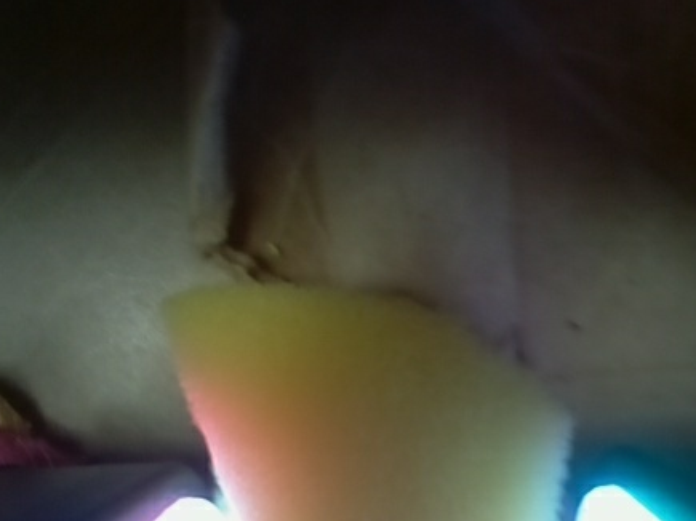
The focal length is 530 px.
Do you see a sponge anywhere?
yes
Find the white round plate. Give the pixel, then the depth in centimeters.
no white round plate in view
